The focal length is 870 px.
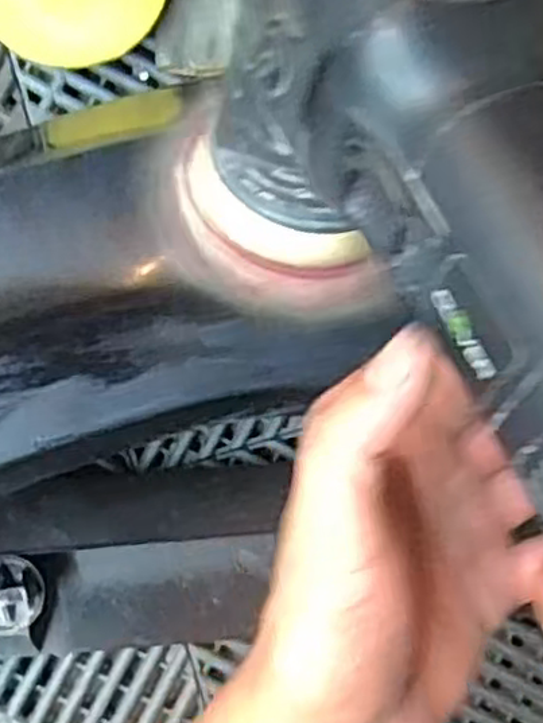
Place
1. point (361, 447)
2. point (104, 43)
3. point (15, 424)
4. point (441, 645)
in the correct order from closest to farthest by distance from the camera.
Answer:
point (361, 447) < point (441, 645) < point (15, 424) < point (104, 43)

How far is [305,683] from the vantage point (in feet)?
0.724

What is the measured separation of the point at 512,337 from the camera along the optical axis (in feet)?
0.660

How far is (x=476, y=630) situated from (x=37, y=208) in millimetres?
228

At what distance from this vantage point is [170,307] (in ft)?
1.105

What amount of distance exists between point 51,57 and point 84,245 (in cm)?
16.5

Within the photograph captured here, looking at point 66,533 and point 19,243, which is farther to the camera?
point 66,533

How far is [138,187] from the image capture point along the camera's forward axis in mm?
347

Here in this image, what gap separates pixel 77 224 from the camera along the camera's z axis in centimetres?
34.5

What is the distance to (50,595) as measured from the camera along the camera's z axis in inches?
16.98

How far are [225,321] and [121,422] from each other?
57 millimetres

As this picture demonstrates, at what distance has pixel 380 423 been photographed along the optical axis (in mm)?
210

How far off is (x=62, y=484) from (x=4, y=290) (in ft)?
0.448

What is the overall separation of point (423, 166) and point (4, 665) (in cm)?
35.4

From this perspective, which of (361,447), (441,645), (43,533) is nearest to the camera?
(361,447)

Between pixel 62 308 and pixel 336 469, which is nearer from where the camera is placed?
pixel 336 469

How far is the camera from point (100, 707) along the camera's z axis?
447mm

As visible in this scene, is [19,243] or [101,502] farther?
[101,502]

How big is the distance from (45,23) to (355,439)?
1.107ft

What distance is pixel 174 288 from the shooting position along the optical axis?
0.337m

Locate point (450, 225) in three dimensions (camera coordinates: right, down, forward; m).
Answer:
(0.043, -0.032, 0.211)

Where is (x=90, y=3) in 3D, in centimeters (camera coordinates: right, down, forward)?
(-9.5, -18.8, 45.4)

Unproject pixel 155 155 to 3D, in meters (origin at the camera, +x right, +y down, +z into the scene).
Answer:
(-0.047, -0.083, 0.348)
